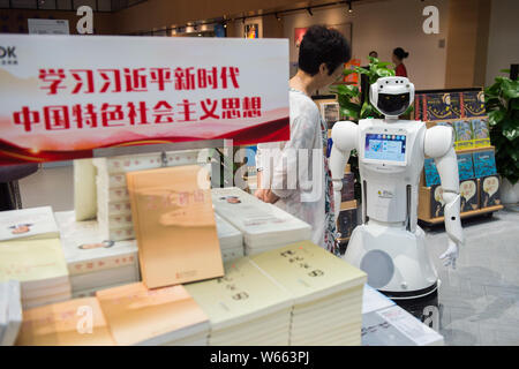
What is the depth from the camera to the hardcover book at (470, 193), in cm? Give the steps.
Edge pixels: (469, 179), (470, 210)
Actual size parallel to the image plane ~ 34.4 cm
Apparent size = sqrt((470 - 469)**2 + (210 - 179)**2) = 31 px
Focal length ~ 460 px
Depth = focal length * actual size / apparent size = 460 * 34.4 / 31 = 510.5 cm
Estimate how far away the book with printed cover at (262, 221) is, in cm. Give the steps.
Edge pixels: (211, 192), (311, 238)
Actual size parallel to the image plane ~ 33.5 cm
Apparent size = sqrt((311 - 211)**2 + (238 - 192)**2) = 110 px
Depth = focal length * actual size / apparent size = 460 * 33.5 / 110 = 140.1 cm
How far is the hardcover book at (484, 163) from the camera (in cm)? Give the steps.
Edge pixels: (482, 150), (486, 177)
Actual size parallel to the image plane ~ 29.8 cm
Apparent size = sqrt((486 - 482)**2 + (177 - 150)**2) = 27 px
Depth = focal length * actual size / apparent size = 460 * 29.8 / 27 = 507.7 cm
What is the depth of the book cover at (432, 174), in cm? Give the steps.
Edge pixels: (428, 158), (432, 185)
Actual size parallel to the image plane ~ 28.6 cm
Apparent size = sqrt((432 - 428)**2 + (185 - 158)**2) = 27 px
Depth = focal length * actual size / apparent size = 460 * 28.6 / 27 = 487.3 cm
